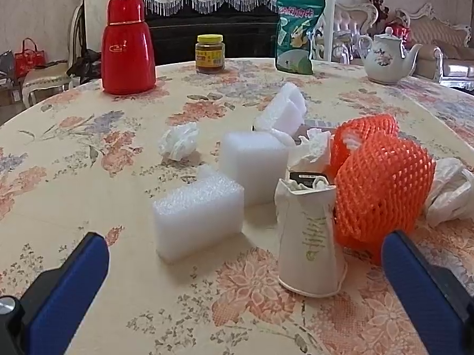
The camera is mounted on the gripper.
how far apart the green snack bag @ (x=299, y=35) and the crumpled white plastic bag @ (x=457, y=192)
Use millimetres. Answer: 738mm
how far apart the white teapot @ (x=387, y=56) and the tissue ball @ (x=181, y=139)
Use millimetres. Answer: 700mm
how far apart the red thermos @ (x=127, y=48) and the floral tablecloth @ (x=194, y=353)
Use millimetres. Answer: 682mm
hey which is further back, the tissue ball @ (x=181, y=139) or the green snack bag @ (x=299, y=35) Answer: The green snack bag
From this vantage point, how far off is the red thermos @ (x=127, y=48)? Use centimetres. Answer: 71.4cm
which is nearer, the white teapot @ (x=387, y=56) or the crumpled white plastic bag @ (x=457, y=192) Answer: The crumpled white plastic bag
